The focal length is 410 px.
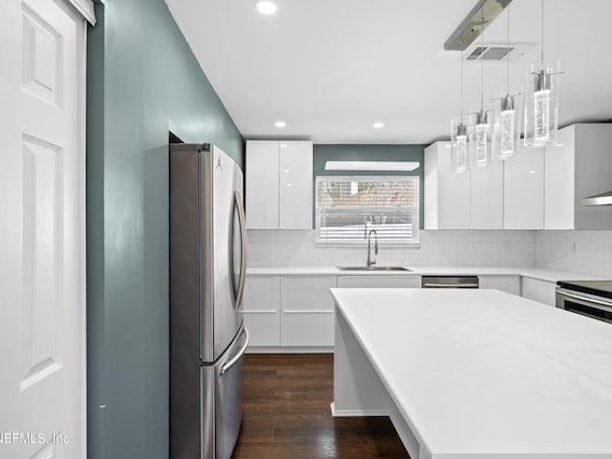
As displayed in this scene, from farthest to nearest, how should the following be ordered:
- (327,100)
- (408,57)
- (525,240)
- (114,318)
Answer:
(525,240) > (327,100) > (408,57) > (114,318)

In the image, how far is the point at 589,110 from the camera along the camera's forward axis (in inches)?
145

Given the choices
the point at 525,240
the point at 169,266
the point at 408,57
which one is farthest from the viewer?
the point at 525,240

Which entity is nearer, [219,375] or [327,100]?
[219,375]

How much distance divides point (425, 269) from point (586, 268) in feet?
5.21

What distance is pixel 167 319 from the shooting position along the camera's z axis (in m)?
2.01

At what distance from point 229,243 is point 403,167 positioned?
300cm

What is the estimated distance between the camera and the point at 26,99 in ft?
3.27

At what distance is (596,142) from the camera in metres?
3.98

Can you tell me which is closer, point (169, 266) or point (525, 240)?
point (169, 266)

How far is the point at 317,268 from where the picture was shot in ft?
16.0

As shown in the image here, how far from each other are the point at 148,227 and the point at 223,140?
193 centimetres

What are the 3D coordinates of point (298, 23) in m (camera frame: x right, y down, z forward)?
(-0.04, -1.06, 2.08)

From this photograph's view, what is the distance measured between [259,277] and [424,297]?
6.88 ft

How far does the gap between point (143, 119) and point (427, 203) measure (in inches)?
155

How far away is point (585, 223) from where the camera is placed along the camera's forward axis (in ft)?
13.0

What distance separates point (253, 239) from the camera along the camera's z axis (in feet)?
16.3

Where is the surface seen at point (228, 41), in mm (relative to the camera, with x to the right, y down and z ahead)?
(-440, -1067, 2288)

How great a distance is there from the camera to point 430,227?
4.87 metres

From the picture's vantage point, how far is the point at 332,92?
125 inches

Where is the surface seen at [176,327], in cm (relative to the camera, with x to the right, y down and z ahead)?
(-66, 50, 204)

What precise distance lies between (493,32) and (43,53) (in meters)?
2.10

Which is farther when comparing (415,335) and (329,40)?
(329,40)
